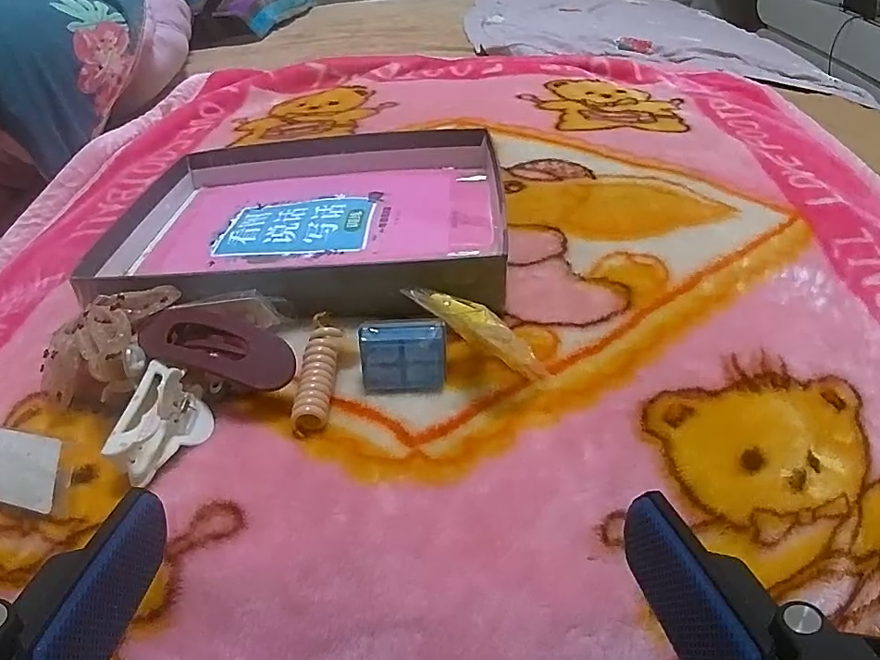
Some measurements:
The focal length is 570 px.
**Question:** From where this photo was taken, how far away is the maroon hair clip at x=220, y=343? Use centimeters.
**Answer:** Its depth is about 29.3 cm.

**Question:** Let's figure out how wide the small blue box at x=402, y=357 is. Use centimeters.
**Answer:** 4.4 cm wide.

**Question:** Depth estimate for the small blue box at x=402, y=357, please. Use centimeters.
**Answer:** Close to 28.6 cm.

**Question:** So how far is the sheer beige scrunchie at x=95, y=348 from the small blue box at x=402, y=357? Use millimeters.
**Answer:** Estimated: 166 mm.

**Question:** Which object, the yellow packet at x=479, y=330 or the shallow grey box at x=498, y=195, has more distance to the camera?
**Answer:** Looks like the shallow grey box.

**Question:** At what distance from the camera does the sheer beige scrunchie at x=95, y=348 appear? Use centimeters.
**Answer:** The depth is 27.8 cm.

